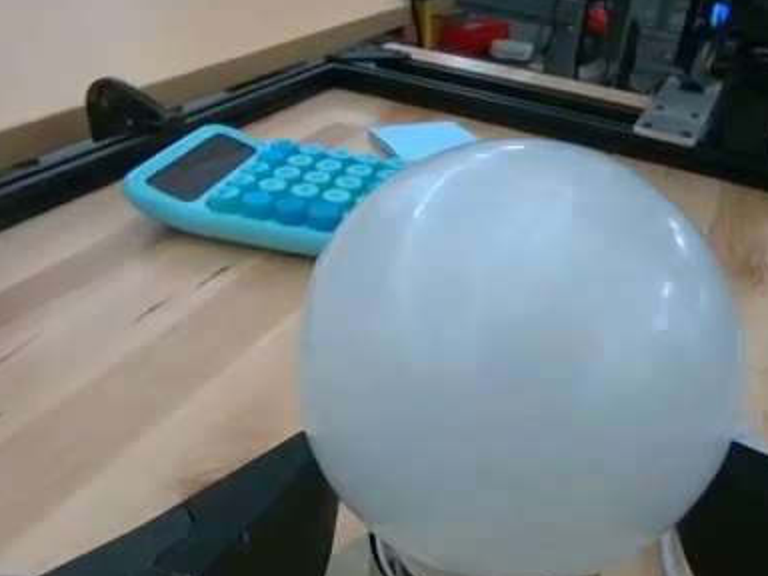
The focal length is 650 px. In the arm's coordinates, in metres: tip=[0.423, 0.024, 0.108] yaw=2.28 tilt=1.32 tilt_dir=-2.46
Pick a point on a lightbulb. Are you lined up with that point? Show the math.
Lightbulb: at (523, 359)
Where the gripper would land, going straight down: (508, 457)
Gap right in the image ≈ -0.005 m, after correcting for the viewing angle (in raw pixels, the point is right of the landing spot)
Gap up in the image ≈ -0.022 m, after correcting for the viewing angle (in raw pixels, the point is above the landing spot)
Image right, in the arm's axes = (cos(yaw), sin(yaw)) = (cos(2.28), sin(2.28)) = (-0.651, 0.759)
Image up, in the arm's axes = (-sin(yaw), cos(yaw)) = (-0.759, -0.651)
Move = gap right × image right + gap up × image up = -0.005 × (-0.651, 0.759) + (-0.022) × (-0.759, -0.651) = (0.020, 0.011) m
Target = tip + move = (0.423, 0.024) + (0.020, 0.011) = (0.443, 0.035) m
Distance to move = √(0.020² + 0.011²) = 0.023 m
Lined up (within 0.02 m)? 0.023 ≥ 0.02, so no
